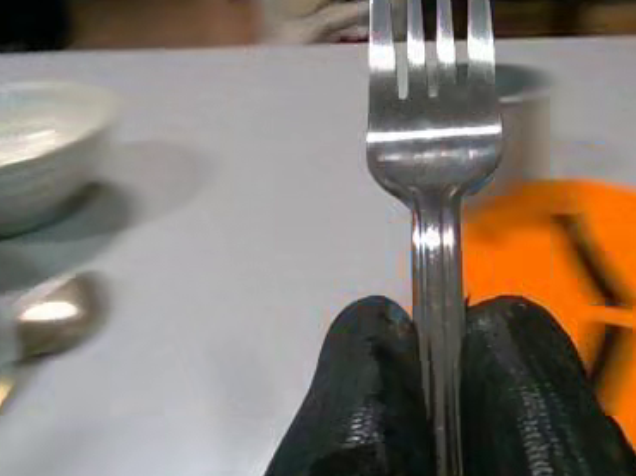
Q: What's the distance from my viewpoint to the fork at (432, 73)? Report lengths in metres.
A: 0.122 m or so.
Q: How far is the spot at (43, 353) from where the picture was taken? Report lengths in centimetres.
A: Around 35.0 cm.
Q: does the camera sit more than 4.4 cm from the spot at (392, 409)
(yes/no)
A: yes
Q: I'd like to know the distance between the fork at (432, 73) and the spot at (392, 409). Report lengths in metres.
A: About 0.072 m, straight-line.
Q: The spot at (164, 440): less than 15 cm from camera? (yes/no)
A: no
